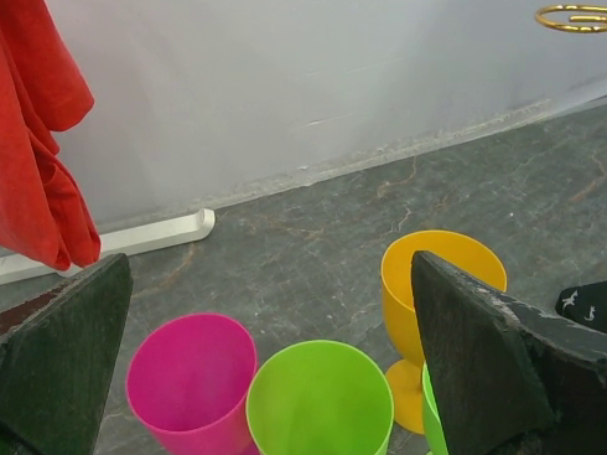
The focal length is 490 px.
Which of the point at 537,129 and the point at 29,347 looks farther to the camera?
the point at 537,129

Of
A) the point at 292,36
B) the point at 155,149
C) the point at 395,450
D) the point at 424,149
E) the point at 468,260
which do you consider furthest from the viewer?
the point at 424,149

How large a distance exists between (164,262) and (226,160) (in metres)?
0.15

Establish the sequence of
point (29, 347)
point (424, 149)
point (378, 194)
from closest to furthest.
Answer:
point (29, 347) < point (378, 194) < point (424, 149)

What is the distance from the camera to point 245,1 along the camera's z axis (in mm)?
510

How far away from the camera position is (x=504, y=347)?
9.1 cm

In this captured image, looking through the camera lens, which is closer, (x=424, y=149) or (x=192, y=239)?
(x=192, y=239)

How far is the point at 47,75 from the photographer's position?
0.988 feet

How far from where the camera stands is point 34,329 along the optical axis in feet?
0.29

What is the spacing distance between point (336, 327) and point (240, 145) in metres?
0.26

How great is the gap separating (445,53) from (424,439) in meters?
0.47

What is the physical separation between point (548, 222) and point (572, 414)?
58.2cm

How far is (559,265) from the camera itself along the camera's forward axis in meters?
0.55

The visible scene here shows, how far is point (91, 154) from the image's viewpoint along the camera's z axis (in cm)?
56.9

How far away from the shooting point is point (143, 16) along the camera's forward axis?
0.49 metres

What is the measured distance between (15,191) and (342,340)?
0.33m

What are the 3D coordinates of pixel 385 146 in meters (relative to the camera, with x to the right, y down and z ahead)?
(0.118, -0.117, 0.702)

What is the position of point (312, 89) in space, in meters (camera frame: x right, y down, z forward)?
(0.011, -0.173, 0.603)

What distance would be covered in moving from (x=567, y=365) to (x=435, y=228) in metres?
0.55

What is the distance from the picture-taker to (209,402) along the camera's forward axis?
1.215 feet

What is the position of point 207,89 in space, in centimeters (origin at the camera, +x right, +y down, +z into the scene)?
(-11.4, -16.3, 56.0)

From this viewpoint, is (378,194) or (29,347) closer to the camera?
(29,347)

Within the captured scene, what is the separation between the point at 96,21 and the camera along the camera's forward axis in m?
0.48
